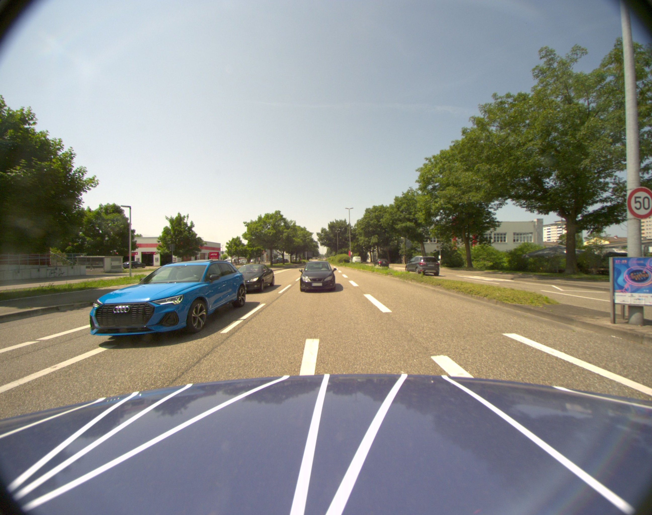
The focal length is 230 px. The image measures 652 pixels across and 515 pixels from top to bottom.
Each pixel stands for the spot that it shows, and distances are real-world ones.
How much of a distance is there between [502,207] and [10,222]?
107 feet

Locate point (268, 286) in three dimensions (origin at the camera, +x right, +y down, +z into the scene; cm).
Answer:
(-365, 165, 1414)

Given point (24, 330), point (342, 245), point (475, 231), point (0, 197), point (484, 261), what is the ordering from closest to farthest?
point (24, 330) < point (0, 197) < point (475, 231) < point (484, 261) < point (342, 245)

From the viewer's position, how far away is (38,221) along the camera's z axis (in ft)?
31.5

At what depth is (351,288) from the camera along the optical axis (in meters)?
12.5

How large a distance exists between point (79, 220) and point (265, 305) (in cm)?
1171

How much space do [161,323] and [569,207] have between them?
2623 cm

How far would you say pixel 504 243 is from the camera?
69744 millimetres

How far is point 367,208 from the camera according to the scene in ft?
212

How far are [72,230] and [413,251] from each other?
61.3m

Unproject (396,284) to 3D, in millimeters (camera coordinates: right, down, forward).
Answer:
(4152, 1434, 13693)

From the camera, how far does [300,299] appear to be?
953cm

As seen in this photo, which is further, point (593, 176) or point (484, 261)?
point (484, 261)

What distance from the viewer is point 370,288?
1229 centimetres

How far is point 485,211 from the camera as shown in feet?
87.1

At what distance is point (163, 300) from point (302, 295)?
6.51 metres

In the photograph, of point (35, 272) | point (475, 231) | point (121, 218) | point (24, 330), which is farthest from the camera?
point (121, 218)

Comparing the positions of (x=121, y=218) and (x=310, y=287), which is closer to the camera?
(x=310, y=287)

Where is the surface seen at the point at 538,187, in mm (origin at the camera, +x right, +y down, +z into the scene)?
(16355, -5630, 17712)

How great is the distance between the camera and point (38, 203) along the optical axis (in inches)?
382

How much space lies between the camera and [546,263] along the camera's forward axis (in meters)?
22.6

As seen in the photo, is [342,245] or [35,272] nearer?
[35,272]

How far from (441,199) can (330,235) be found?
50.2m
